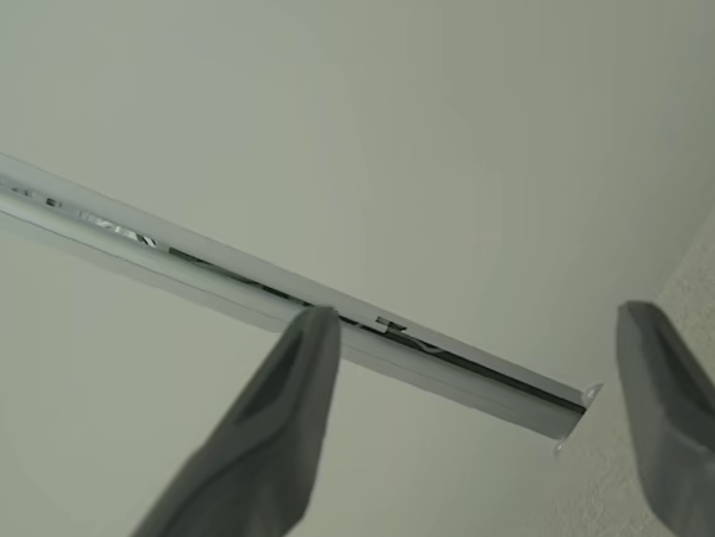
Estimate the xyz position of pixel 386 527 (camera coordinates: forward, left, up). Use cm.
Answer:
(86.3, -3.7, -32.1)

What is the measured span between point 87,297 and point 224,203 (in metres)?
0.191

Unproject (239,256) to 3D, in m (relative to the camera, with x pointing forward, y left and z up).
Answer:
(0.755, 0.121, 0.013)

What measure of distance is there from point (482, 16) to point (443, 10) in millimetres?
36

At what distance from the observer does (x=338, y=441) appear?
0.821 meters

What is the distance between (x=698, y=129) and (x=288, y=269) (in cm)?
43.9

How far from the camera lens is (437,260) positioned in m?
0.721

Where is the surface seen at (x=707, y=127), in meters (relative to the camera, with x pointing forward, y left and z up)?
(0.615, -0.333, 0.135)

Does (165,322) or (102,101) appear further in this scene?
(165,322)

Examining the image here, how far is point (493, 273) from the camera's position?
2.349 ft

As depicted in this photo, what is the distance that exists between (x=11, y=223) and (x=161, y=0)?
0.942ft

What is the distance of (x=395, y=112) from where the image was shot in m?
0.663

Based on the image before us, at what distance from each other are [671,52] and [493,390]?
405mm

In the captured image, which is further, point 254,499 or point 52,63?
point 52,63

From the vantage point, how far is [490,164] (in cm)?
66.8

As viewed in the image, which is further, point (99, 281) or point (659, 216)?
point (99, 281)

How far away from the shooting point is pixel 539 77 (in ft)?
2.051

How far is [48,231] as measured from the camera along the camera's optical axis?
76.5cm

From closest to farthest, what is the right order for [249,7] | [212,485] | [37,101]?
[212,485], [249,7], [37,101]

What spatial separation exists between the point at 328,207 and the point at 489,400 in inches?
11.19

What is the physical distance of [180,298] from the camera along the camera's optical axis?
0.777 metres

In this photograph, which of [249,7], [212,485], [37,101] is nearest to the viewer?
[212,485]

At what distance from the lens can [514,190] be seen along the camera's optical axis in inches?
26.57
